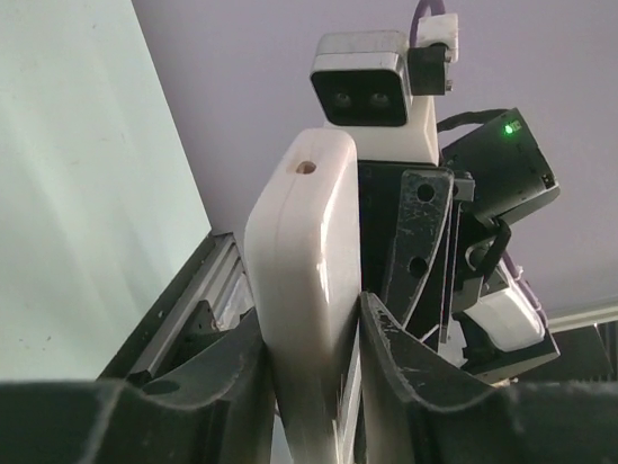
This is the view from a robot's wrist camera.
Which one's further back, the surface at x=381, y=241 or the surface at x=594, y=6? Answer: surface at x=594, y=6
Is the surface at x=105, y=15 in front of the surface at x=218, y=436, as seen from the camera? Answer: No.
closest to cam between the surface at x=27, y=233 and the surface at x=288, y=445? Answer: surface at x=288, y=445
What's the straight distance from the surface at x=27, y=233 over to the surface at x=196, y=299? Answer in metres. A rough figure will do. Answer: 0.26
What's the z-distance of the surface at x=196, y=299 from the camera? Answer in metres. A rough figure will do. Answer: 0.57
